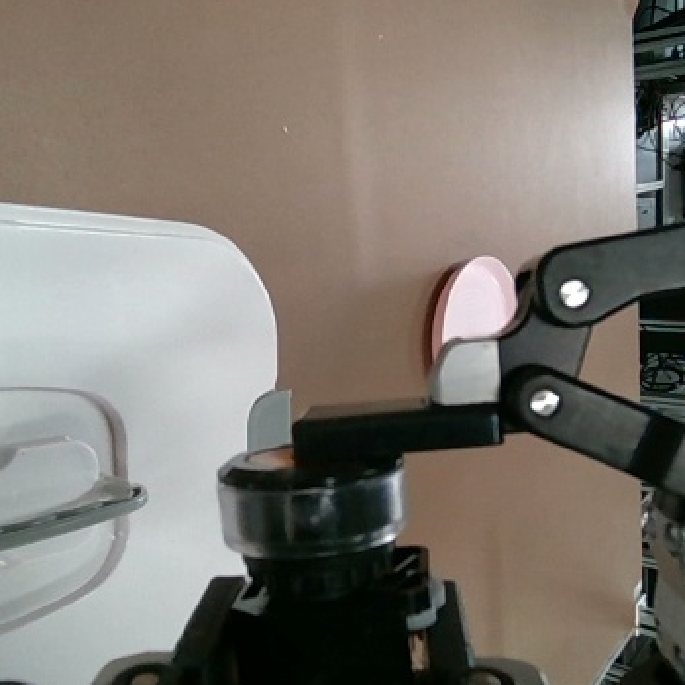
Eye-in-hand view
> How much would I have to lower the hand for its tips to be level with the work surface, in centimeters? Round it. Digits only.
34
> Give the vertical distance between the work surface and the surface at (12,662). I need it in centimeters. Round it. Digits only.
15
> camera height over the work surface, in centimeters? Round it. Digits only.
44
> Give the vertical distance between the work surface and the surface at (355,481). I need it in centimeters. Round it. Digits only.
36
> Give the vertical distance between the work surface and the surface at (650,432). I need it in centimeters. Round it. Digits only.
40
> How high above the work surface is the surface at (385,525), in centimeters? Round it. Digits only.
36
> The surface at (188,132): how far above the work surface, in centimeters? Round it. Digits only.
0
